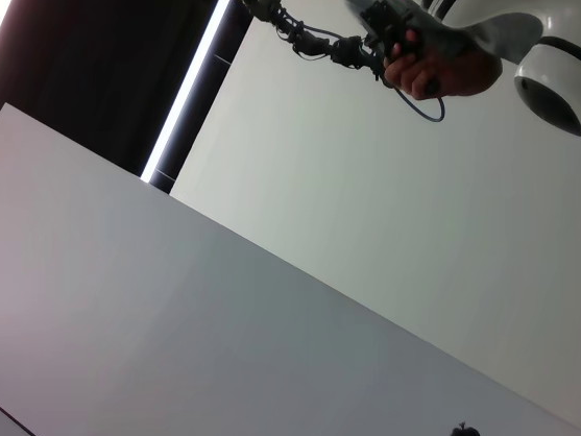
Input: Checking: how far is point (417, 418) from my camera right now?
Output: 73 centimetres
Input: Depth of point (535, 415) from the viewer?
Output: 70 centimetres
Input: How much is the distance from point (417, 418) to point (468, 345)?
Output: 124 centimetres
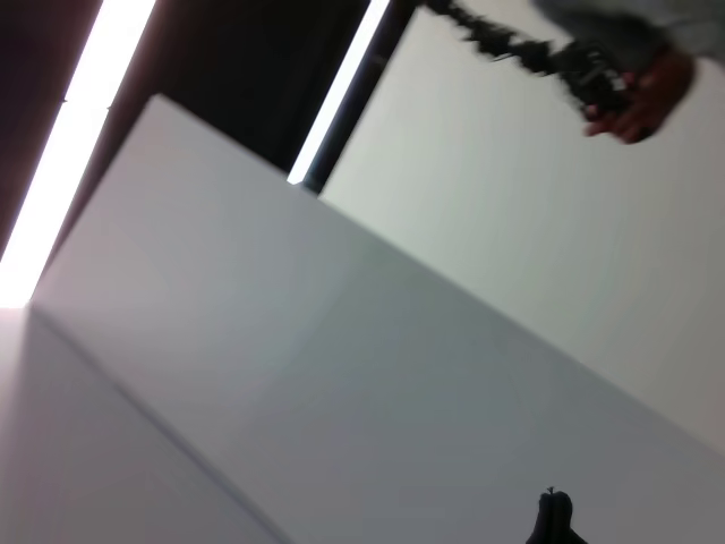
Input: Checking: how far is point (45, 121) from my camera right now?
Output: 229 centimetres
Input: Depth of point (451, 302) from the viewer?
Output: 79 centimetres
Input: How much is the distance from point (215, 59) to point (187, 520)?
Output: 243 centimetres
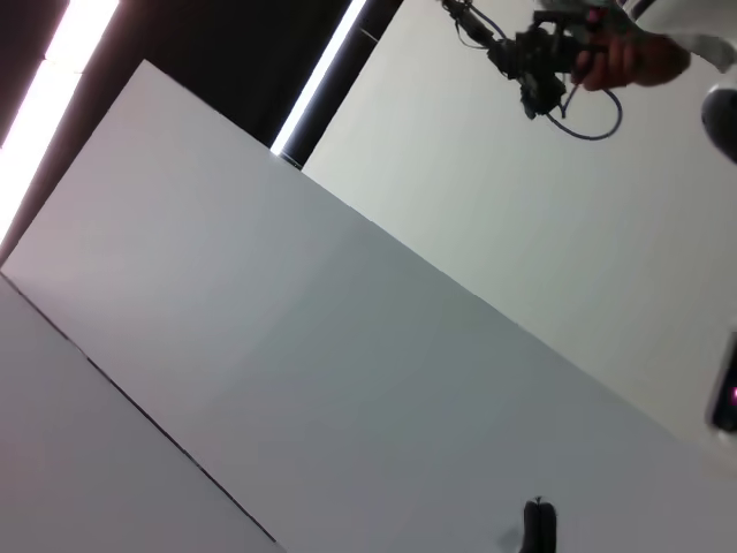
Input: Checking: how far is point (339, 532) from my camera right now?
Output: 82 centimetres
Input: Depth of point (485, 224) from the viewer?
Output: 202 centimetres
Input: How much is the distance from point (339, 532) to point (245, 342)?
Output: 26 centimetres
